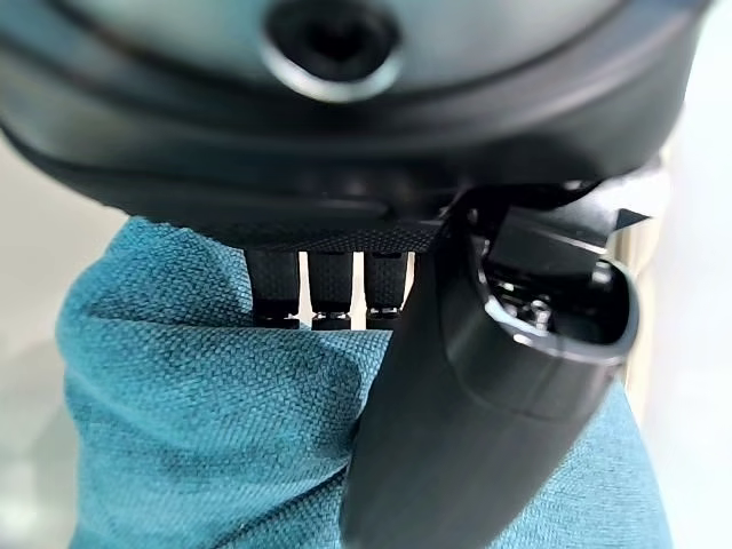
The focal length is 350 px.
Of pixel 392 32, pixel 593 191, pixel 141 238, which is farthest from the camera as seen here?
pixel 141 238

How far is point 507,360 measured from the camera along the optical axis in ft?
0.21

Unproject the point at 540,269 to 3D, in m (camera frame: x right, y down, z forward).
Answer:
(0.031, -0.004, 0.068)

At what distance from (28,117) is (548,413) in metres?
0.10

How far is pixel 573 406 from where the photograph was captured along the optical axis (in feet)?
0.22

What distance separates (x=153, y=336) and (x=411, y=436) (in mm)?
64

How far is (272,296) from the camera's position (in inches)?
3.93

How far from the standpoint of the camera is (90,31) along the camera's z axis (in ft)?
0.13

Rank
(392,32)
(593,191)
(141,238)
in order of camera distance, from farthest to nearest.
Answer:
(141,238) → (593,191) → (392,32)

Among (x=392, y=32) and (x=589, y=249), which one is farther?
(x=589, y=249)

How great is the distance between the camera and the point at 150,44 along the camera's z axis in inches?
1.66

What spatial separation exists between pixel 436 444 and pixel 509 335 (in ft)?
0.11

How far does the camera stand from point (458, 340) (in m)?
0.07

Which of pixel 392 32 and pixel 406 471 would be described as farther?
pixel 406 471

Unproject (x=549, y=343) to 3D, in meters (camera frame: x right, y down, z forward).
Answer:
(0.029, 0.010, 0.060)

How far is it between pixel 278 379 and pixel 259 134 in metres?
0.06

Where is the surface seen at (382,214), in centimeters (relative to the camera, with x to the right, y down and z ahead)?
(0.0, -1.4, 6.6)

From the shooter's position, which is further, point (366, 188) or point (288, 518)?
point (288, 518)

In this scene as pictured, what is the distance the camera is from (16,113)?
4.6 cm

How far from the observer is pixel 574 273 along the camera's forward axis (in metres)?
0.07

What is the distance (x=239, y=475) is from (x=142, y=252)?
0.199 feet

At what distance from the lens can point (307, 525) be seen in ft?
0.30
